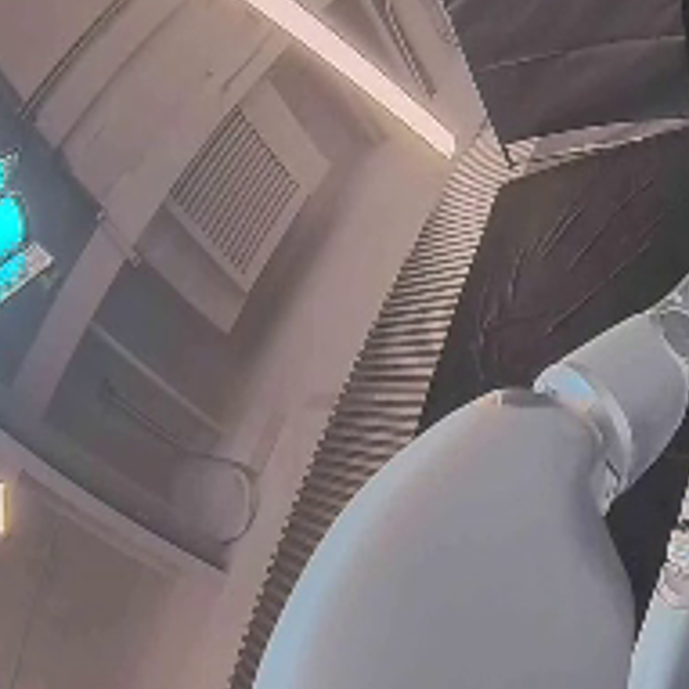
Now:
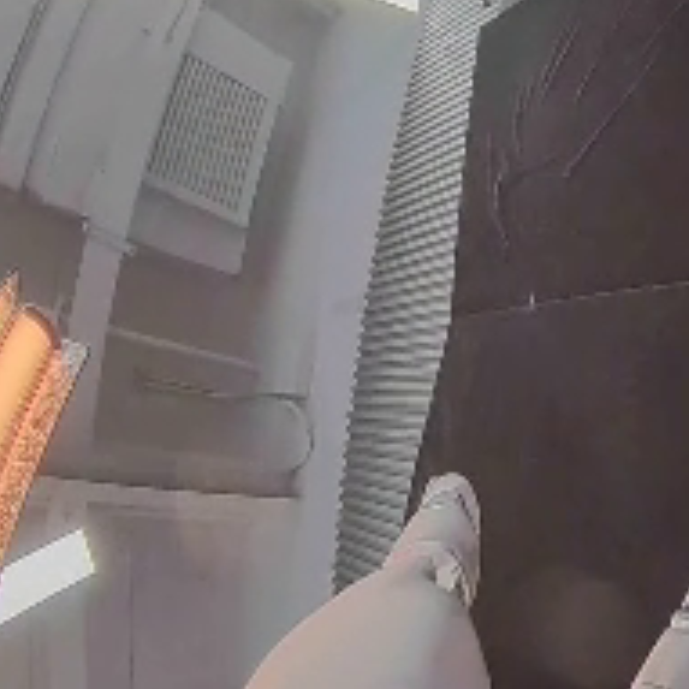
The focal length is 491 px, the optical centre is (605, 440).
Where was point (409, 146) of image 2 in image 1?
[412, 274]
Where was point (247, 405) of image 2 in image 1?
[200, 462]
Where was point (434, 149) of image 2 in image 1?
[433, 283]
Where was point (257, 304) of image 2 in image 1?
[237, 371]
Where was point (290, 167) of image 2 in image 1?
[301, 258]
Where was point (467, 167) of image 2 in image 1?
[459, 306]
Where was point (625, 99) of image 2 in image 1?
[615, 275]
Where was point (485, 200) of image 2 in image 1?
[468, 339]
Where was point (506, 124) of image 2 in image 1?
[503, 276]
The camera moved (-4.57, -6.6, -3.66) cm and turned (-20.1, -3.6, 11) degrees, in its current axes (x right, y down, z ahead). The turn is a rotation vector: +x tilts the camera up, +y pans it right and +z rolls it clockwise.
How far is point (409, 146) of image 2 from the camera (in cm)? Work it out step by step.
Same point in image 1: (412, 274)
Lens distortion: too large to triangulate
Estimated depth ~ 123.4 cm
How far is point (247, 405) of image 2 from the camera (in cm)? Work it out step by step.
Same point in image 1: (200, 462)
Lens distortion: too large to triangulate
Estimated depth ~ 137.0 cm
